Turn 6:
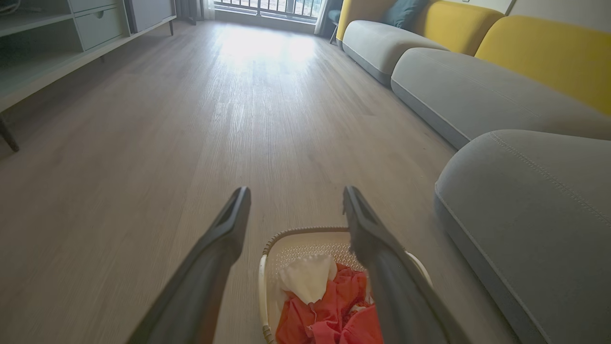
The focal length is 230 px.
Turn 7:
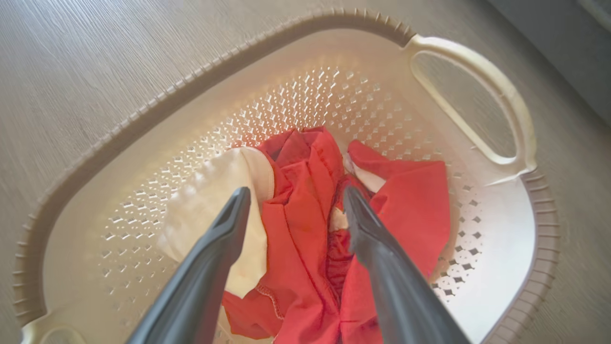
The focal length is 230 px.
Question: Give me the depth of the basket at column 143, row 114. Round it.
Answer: 13 cm

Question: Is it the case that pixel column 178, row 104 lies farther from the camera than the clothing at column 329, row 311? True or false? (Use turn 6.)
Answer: true

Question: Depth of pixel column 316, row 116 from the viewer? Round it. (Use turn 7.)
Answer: 23 cm

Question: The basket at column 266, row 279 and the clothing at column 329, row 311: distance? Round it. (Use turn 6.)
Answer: 13 cm

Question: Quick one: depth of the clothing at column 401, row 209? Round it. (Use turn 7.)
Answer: 19 cm

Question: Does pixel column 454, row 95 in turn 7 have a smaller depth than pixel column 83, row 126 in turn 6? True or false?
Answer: true

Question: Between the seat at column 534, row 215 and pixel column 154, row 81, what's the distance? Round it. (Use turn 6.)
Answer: 168 cm

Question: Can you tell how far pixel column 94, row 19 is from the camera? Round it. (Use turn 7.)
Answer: 32 cm

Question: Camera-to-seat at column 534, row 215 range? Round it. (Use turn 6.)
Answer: 45 cm

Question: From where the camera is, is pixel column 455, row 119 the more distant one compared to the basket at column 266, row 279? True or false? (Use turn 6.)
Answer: true

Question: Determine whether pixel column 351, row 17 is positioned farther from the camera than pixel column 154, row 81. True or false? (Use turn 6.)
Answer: true

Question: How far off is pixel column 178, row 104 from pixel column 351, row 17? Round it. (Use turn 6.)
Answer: 227 cm

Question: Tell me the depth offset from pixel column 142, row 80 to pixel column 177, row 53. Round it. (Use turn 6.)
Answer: 44 cm

